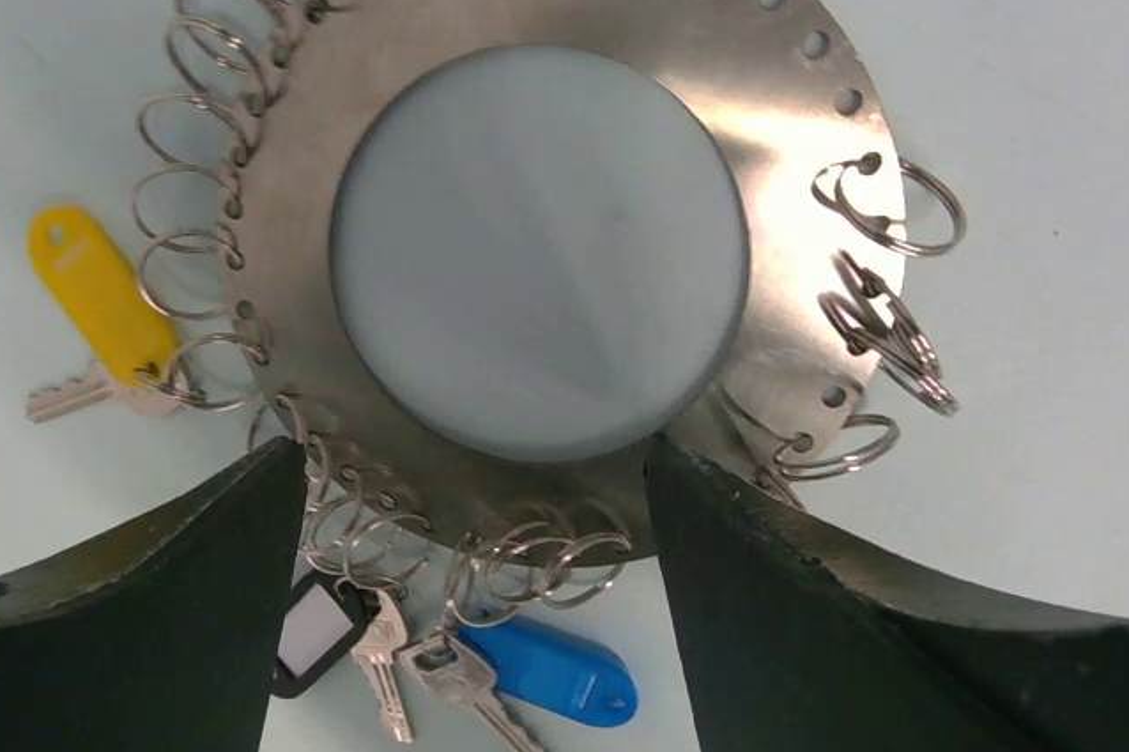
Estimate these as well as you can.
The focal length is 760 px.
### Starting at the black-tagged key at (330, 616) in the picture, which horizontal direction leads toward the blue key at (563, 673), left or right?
right

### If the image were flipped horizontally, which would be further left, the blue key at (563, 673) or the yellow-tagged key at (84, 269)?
the blue key

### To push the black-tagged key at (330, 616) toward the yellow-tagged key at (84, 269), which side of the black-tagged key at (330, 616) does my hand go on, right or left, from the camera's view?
right

